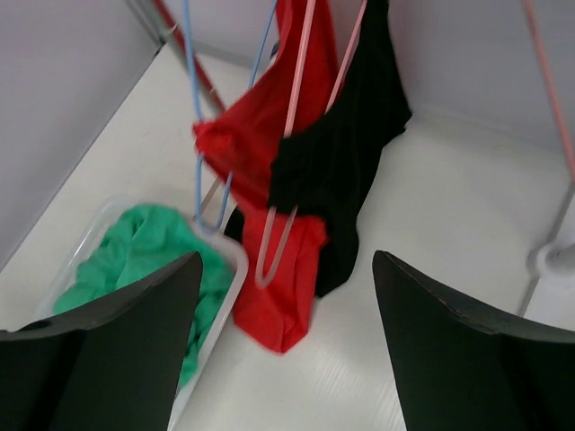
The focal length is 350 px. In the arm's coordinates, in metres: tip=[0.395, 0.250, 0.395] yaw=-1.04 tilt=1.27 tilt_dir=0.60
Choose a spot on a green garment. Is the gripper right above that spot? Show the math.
Green garment: pixel (150, 235)
Where the gripper would land: (345, 331)
Offset right in the picture ≈ -0.242 m
Offset up in the picture ≈ 0.115 m
Picture right, in the arm's axes = (cos(yaw), sin(yaw)) = (cos(-1.04), sin(-1.04)) = (0.506, -0.862)
Picture up, in the arm's axes = (-sin(yaw), cos(yaw)) = (0.862, 0.506)
Move = offset right · picture right + offset up · picture up = -0.242 · (0.506, -0.862) + 0.115 · (0.862, 0.506) = (-0.023, 0.267) m
New position = tip + move = (0.395, 0.250) + (-0.023, 0.267) = (0.372, 0.517) m
Distance to move = √((-0.023)² + 0.267²) = 0.268 m
Lined up (within 0.02 m)? 0.268 ≥ 0.02, so no
